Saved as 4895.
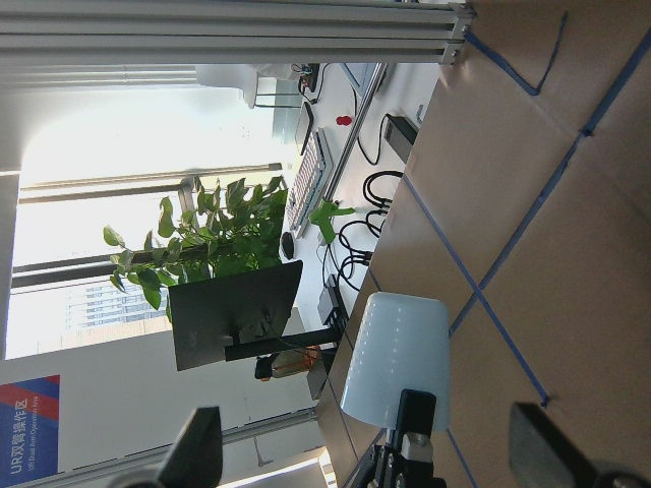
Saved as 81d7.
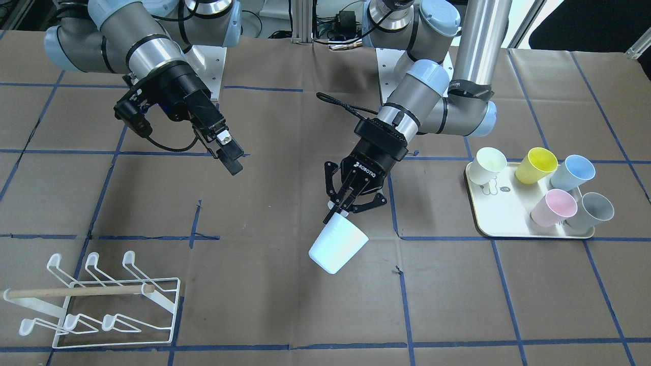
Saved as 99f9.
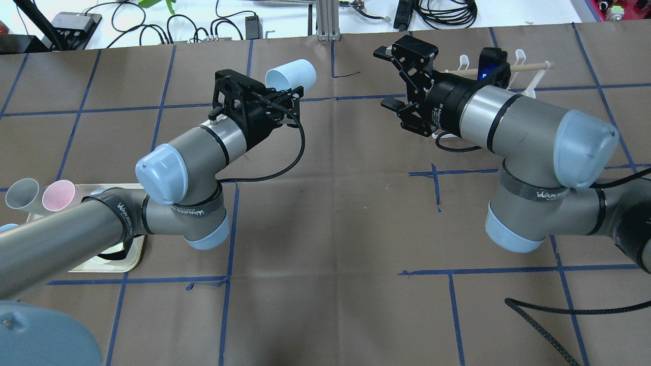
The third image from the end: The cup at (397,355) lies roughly 15.9 cm from the fingertips.
